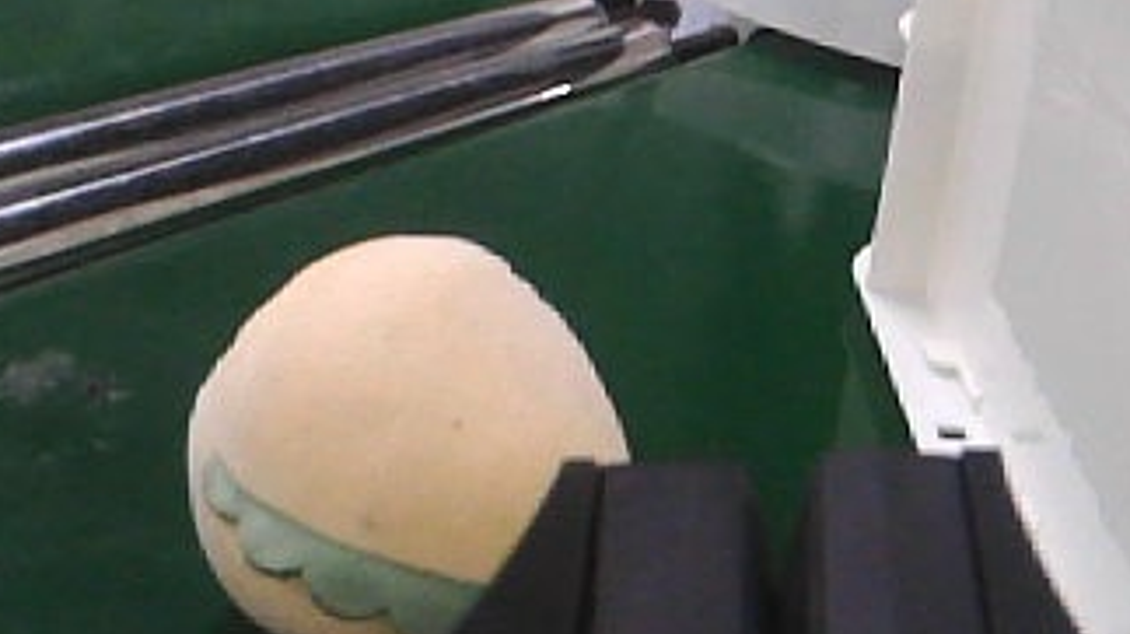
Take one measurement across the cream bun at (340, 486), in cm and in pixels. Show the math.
Actual size ≈ 7.6 cm
Opposite edges: (233, 596), (534, 289)
Apparent size = √((534 - 233)² + (596 - 289)²) = 430 px
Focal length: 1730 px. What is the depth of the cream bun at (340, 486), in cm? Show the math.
Distance = focal length · actual size / apparent size = 1730 · 7.6 / 430 = 30.6 cm
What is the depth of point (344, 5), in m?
0.671
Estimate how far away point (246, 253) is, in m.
0.468
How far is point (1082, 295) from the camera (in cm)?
37.3
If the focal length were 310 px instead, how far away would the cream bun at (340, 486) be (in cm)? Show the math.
Distance = focal length · actual size / apparent size = 310 · 7.6 / 430 = 5.5 cm
